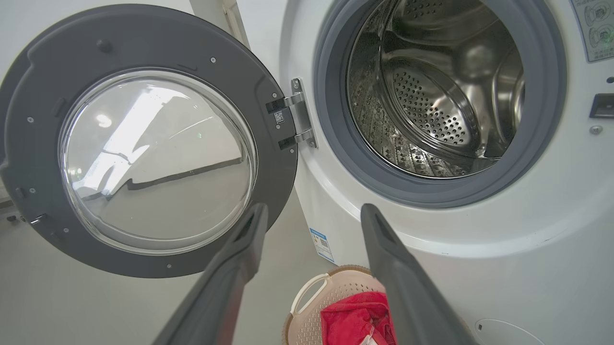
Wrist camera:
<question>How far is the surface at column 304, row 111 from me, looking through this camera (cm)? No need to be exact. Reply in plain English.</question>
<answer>About 44cm.</answer>
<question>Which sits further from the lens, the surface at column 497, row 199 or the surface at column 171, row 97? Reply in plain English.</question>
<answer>The surface at column 171, row 97, by depth.</answer>
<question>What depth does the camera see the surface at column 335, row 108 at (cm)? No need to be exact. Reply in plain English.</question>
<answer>Depth: 42cm.</answer>
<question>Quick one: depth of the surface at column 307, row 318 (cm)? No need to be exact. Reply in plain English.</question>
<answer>I'd estimate 44cm.</answer>
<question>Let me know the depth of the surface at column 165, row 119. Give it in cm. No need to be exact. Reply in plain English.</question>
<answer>It's 33cm away.</answer>
